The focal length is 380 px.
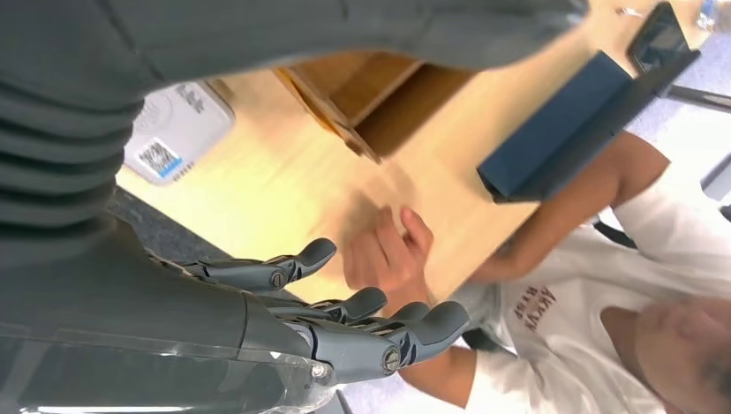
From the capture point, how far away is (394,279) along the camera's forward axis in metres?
0.43

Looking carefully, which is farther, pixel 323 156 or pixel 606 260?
pixel 606 260

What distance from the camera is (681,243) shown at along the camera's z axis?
59.5cm

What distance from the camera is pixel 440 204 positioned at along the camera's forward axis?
526 mm

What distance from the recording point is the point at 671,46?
1.968ft

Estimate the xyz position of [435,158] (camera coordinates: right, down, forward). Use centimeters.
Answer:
(9.0, -6.2, 48.9)

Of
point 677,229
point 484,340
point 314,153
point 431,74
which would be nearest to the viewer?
point 431,74

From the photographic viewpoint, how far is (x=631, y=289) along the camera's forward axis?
2.242ft

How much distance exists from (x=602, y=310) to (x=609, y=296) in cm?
3.0

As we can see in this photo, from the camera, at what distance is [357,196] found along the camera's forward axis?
456 millimetres

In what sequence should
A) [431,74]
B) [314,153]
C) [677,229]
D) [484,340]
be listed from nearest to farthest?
[431,74] < [314,153] < [677,229] < [484,340]

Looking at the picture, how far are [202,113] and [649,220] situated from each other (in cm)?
67.7

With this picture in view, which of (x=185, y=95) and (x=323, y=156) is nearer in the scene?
(x=185, y=95)

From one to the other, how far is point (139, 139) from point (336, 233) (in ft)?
0.78

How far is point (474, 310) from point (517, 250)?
255 mm

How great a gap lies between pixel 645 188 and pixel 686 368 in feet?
0.88

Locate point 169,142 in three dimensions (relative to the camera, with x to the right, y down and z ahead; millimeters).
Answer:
(-155, -51, 302)

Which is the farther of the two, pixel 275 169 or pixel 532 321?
pixel 532 321

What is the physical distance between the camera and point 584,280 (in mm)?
740

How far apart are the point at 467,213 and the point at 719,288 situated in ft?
1.34

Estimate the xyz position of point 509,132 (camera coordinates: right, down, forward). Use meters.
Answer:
(0.203, -0.104, 0.532)

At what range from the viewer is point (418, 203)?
0.51 m

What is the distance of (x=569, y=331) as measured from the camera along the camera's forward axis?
28.22 inches
